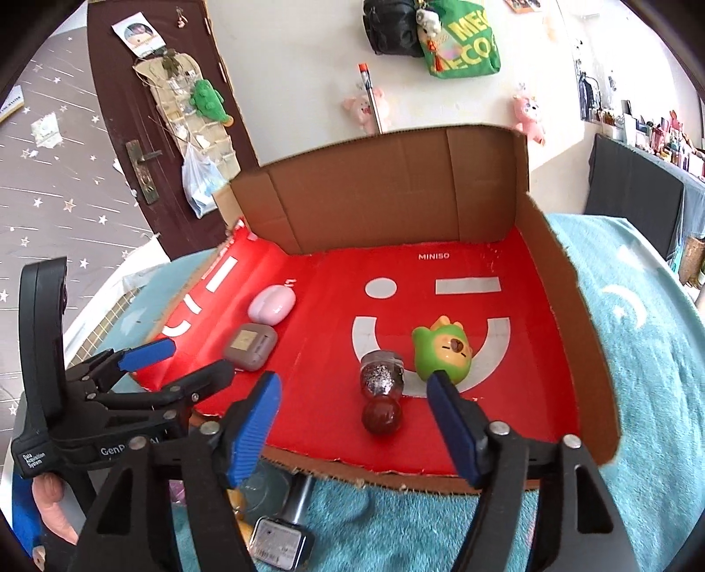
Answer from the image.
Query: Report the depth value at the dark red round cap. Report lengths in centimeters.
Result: 15.5 centimeters
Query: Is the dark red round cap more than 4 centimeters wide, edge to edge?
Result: Nope
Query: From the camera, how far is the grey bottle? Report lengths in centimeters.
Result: 11.6 centimeters
